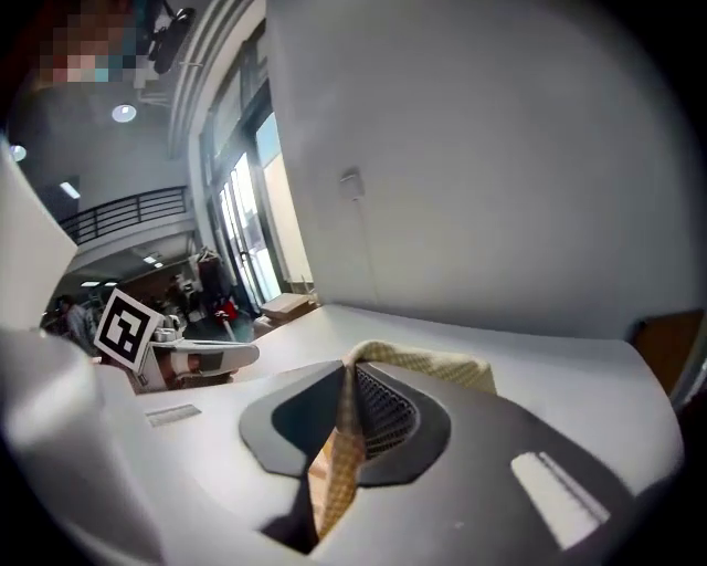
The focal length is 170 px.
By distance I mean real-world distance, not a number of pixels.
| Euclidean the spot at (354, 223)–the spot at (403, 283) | 0.31 meters |
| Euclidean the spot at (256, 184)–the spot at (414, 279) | 1.78 meters |
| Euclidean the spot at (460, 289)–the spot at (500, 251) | 0.17 meters |
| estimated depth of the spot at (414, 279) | 0.57 meters |
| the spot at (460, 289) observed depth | 0.48 meters |
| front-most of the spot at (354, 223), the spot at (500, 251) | the spot at (500, 251) |
